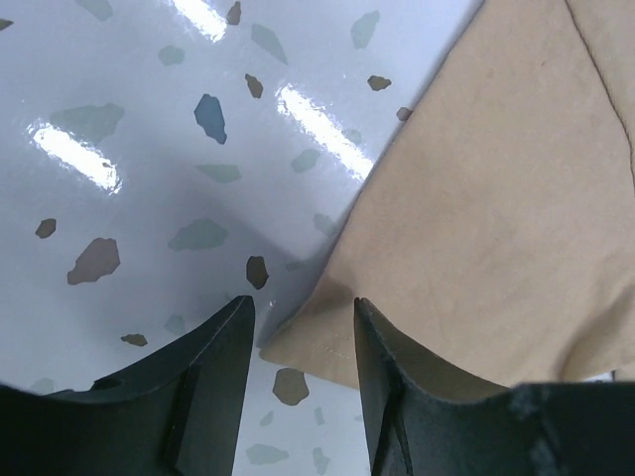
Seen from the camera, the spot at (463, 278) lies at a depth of 179mm.
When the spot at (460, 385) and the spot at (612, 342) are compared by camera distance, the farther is the spot at (612, 342).
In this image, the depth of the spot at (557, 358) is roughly 217mm.
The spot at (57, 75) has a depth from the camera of 111mm.
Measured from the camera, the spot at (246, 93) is 128mm away.
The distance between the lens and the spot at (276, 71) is 129mm.
